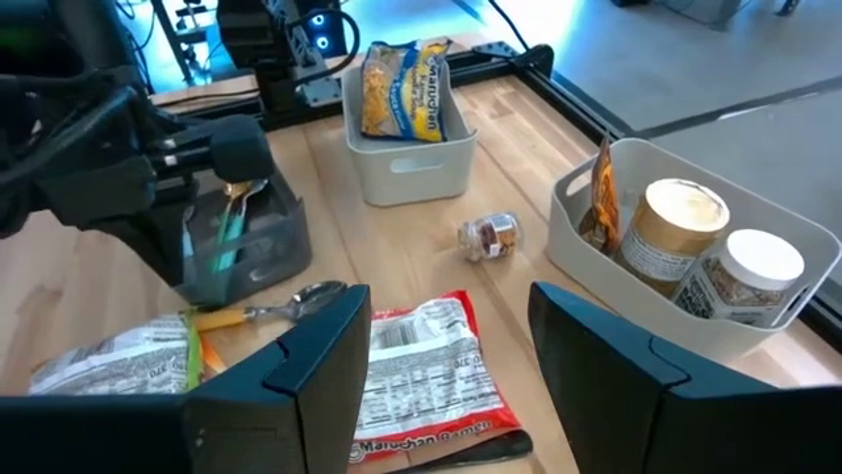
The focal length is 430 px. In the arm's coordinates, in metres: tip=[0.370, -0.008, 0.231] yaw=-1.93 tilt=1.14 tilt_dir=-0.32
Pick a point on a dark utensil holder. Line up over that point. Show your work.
Dark utensil holder: at (244, 244)
Where the gripper would land: below the picture
Gap right in the picture ≈ -0.180 m
Gap up in the picture ≈ 0.195 m
Picture right, in the arm's axes = (cos(yaw), sin(yaw)) = (cos(-1.93), sin(-1.93)) = (-0.352, -0.936)
Picture up, in the arm's axes = (-sin(yaw), cos(yaw)) = (0.936, -0.352)
Move = gap right × picture right + gap up × picture up = -0.180 × (-0.352, -0.936) + 0.195 × (0.936, -0.352) = (0.246, 0.100) m
Goal = tip + move = (0.370, -0.008) + (0.246, 0.100) = (0.616, 0.092) m
Distance to move = √(0.246² + 0.100²) = 0.266 m
Lined up already (within 0.02 m)? 0.266 ≥ 0.02, so no
